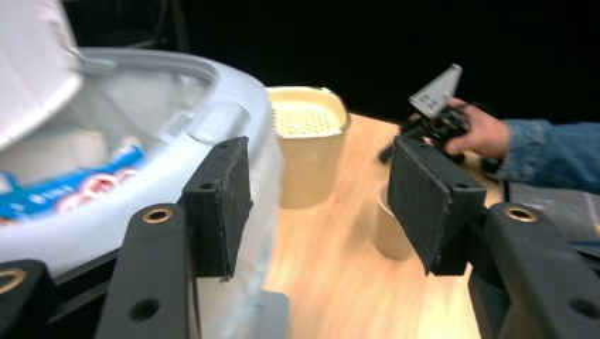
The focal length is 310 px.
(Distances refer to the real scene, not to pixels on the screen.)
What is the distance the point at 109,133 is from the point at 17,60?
0.078m

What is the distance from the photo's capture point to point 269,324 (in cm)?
29.2

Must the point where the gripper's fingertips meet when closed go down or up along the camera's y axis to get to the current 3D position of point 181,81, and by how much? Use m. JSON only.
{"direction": "up", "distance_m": 0.070}

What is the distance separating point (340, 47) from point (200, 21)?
0.765m

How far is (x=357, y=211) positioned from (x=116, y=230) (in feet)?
1.251

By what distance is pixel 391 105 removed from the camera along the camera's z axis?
3.935 ft

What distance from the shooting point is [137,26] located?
2.152 m

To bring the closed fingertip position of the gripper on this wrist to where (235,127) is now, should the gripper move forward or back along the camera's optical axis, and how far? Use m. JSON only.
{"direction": "forward", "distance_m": 0.045}

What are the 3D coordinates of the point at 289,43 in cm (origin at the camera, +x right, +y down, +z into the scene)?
(-4.6, -54.0, 130.3)

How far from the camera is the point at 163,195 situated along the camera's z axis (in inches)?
4.59

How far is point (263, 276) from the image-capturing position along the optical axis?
21.2cm

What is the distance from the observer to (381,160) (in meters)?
0.536

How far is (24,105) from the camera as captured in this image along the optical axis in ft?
0.657

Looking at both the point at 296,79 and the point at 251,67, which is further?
the point at 251,67

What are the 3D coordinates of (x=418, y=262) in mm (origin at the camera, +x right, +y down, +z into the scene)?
(149, 117, 387)

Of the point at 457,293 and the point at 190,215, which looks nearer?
the point at 190,215

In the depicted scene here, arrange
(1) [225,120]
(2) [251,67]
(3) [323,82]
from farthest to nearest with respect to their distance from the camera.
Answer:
(2) [251,67], (3) [323,82], (1) [225,120]

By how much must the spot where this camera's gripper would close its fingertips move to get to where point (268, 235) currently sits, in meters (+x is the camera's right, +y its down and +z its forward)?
(-0.032, 0.042, 0.097)

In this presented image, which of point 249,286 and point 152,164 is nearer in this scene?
point 152,164

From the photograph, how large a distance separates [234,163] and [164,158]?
0.054 metres

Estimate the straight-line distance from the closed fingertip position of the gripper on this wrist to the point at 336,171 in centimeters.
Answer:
34.5

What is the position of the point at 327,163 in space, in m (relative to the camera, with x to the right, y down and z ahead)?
(0.037, -0.009, 0.416)

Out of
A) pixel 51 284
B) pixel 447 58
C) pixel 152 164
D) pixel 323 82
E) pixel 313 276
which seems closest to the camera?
pixel 51 284

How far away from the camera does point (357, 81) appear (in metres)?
1.210

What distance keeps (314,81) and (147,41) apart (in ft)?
3.912

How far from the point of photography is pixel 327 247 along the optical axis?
401 mm
